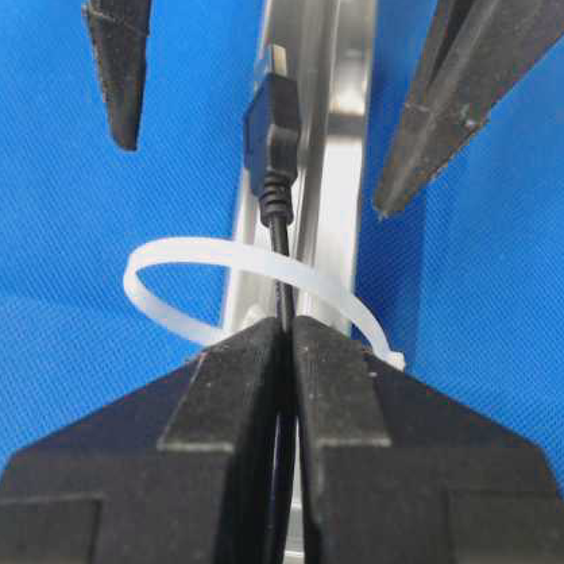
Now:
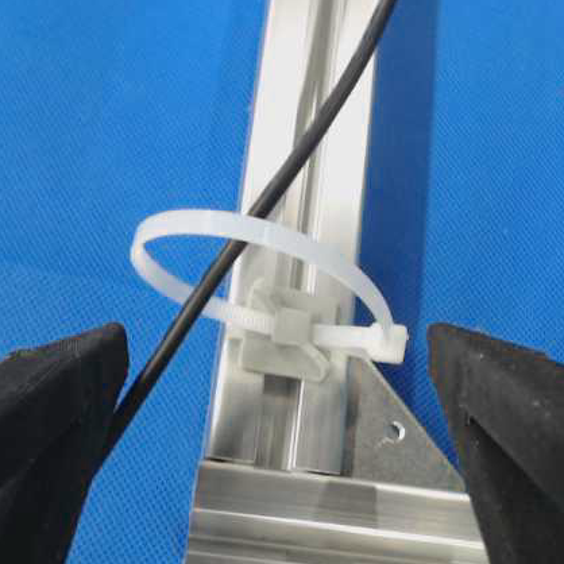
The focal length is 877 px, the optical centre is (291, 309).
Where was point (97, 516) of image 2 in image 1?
hidden
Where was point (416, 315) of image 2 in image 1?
[413, 342]
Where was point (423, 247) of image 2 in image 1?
[419, 274]
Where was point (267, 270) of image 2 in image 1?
[262, 296]
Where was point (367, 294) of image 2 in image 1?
[365, 324]
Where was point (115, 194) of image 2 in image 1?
[109, 223]
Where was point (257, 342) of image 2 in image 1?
hidden
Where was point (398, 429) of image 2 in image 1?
hidden
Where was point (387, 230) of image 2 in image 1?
[383, 256]
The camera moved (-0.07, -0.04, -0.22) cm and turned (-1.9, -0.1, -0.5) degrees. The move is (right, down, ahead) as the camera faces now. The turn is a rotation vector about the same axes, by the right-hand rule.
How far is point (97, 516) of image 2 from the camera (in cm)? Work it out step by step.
Same point in image 1: hidden, so can't triangulate
Estimated depth ~ 21.0 cm
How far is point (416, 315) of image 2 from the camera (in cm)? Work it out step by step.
Same point in image 1: (413, 342)
Lens distortion: small
Corrected for the turn = (413, 342) rotated by (1.9, 0.1, 0.5) degrees = (414, 314)
Disparity in x = 414 - 416 = -2 px, too small to triangulate
Estimated depth ~ 23.8 cm
